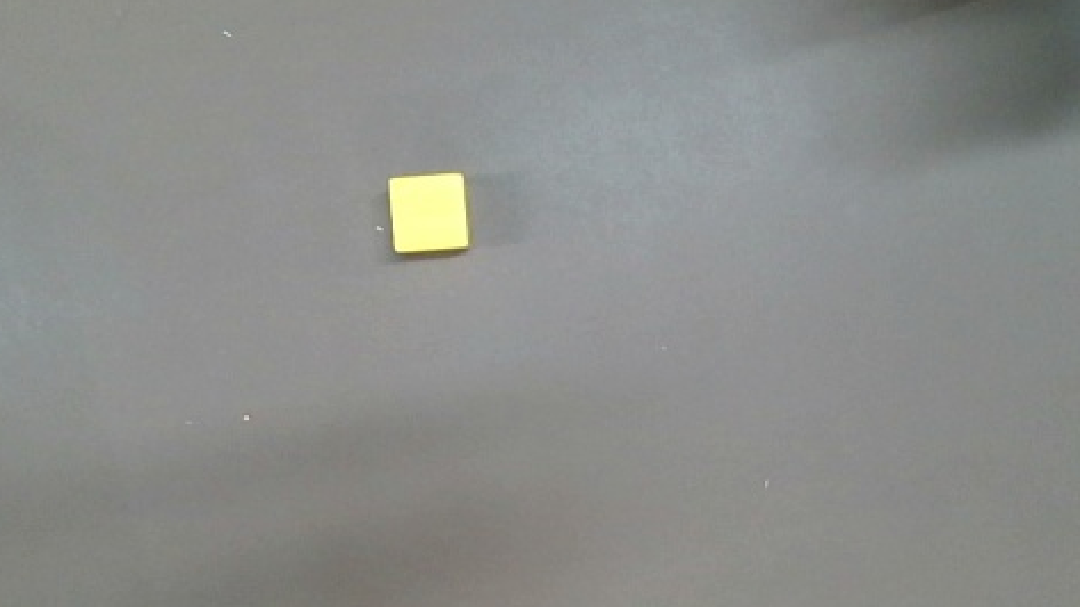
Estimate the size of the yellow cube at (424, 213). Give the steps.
Actual size ≈ 5.1 cm
Edges: (390, 216), (466, 210)
Apparent size = √((466 − 390)² + (216 − 210)²) = 76 px
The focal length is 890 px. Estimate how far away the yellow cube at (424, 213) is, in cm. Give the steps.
Distance = focal length × actual size / apparent size = 890 × 5.1 / 76 = 59.7 cm
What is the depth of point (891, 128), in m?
0.61
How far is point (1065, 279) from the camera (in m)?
0.62
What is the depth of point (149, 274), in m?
0.64
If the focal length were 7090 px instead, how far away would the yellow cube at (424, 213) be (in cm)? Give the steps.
Distance = focal length × actual size / apparent size = 7090 × 5.1 / 76 = 475.8 cm
